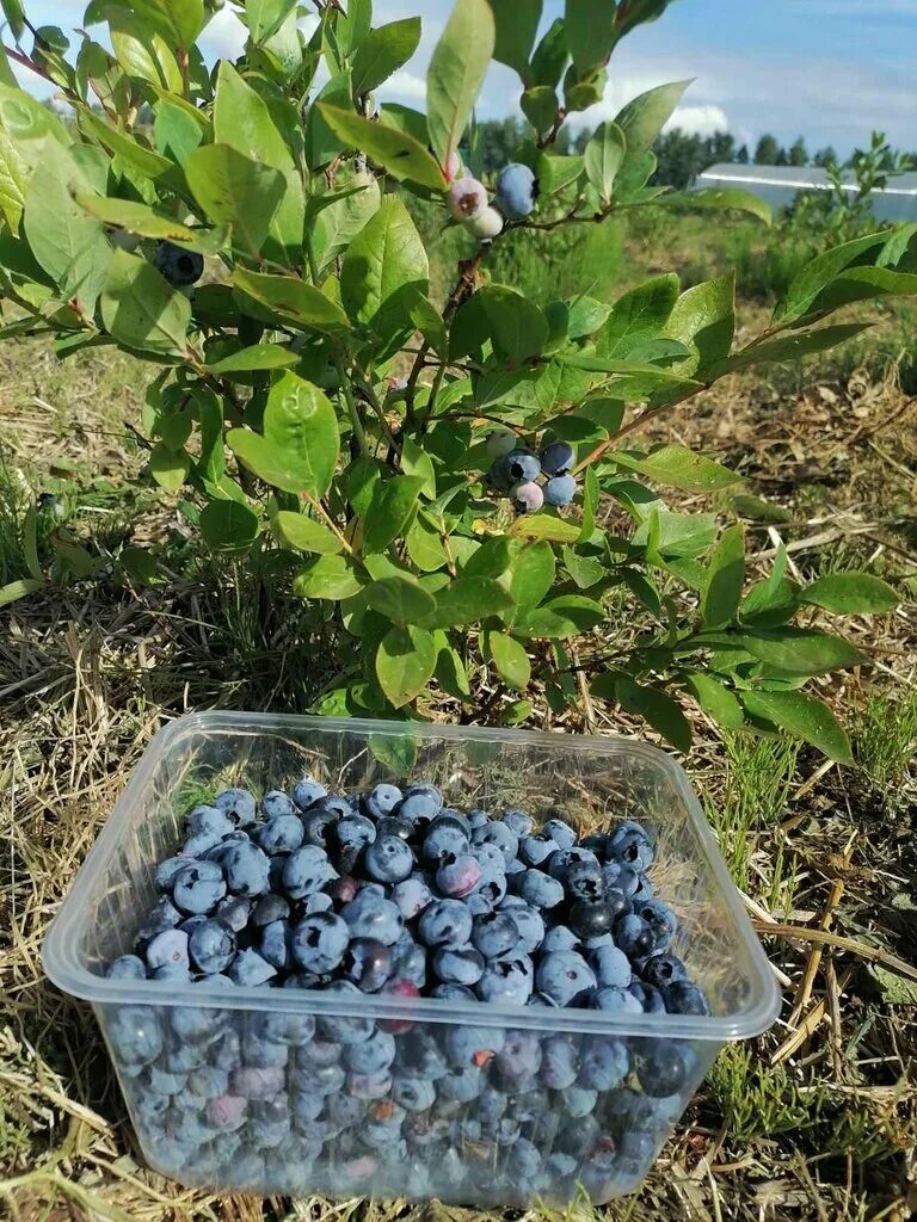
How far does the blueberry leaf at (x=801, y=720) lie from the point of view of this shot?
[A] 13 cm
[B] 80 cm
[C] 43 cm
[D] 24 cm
[C] 43 cm
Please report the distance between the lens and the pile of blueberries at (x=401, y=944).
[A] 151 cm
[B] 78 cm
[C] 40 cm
[C] 40 cm
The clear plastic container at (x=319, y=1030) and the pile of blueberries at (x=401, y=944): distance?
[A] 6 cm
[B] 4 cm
[B] 4 cm
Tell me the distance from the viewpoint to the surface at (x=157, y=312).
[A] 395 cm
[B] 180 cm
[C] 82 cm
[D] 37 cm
[D] 37 cm
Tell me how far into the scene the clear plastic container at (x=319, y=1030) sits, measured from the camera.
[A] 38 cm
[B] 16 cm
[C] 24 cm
[A] 38 cm
